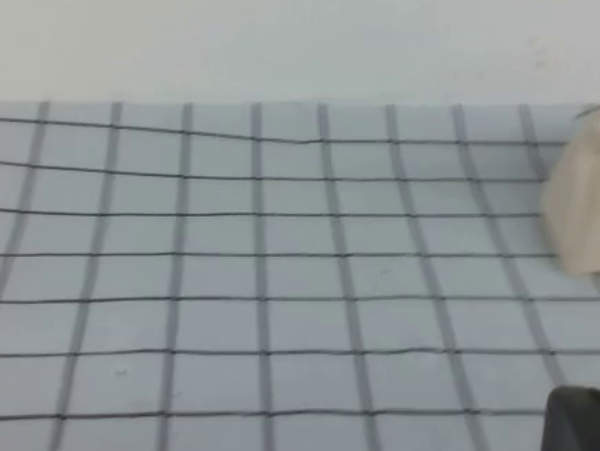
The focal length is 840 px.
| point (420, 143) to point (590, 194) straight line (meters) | 0.15 |
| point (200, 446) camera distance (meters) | 0.37 |
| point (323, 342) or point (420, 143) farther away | point (420, 143) |
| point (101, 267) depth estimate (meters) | 0.46 |
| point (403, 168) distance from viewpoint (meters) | 0.55 |
